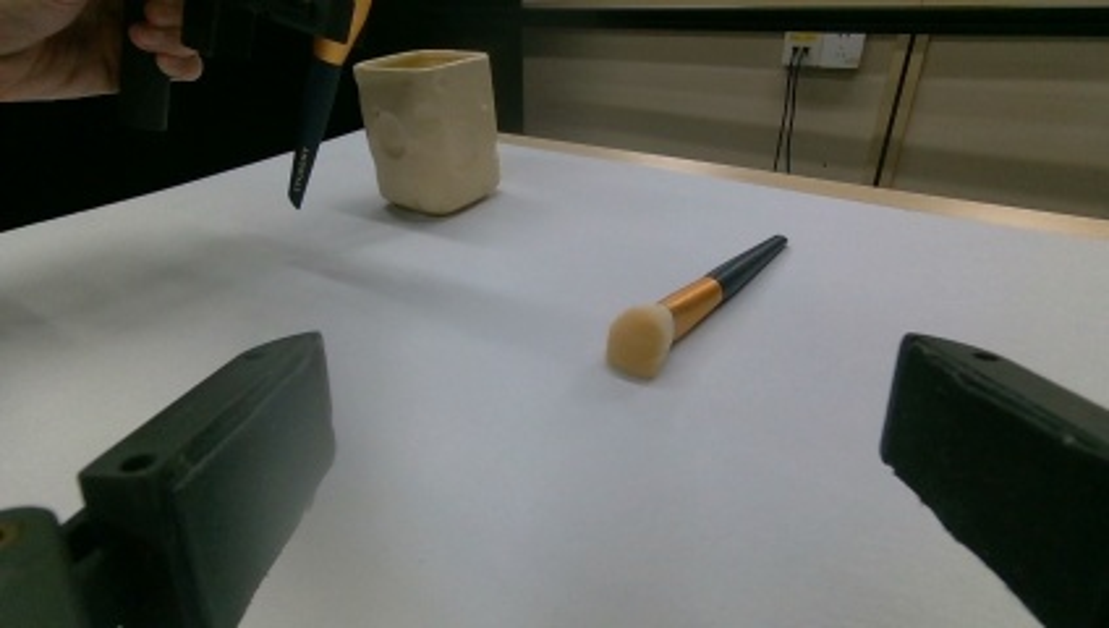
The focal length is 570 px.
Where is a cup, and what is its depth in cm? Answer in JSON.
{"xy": [425, 87], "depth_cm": 38.7}
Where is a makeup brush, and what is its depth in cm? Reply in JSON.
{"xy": [652, 325], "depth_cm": 25.6}
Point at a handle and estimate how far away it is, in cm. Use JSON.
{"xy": [145, 85], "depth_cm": 31.6}
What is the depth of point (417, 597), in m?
0.176
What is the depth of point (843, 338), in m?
0.278
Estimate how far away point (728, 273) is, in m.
0.312
